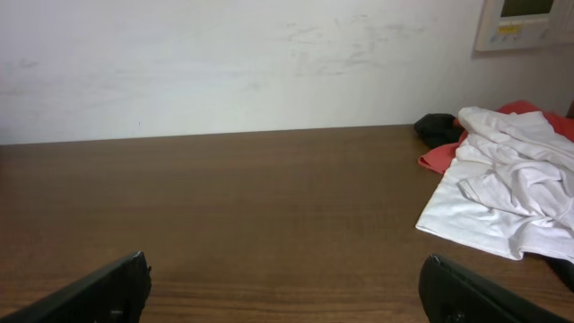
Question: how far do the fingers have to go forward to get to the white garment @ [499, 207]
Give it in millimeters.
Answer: 223mm in the pointing direction.

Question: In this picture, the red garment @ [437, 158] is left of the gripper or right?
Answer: That's right.

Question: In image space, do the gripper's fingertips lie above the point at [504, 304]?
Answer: Yes.

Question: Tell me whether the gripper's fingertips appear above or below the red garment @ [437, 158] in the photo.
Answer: The gripper's fingertips appear below the red garment @ [437, 158] in the photo.

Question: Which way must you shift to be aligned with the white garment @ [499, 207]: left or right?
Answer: Right, judging by the image.

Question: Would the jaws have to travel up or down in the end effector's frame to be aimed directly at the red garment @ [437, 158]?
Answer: You'd move down.

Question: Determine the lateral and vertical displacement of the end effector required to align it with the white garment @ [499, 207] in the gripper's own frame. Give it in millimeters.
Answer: You'd move 257mm right and 125mm down.

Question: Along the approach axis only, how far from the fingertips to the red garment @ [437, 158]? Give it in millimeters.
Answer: The red garment @ [437, 158]: 351mm.

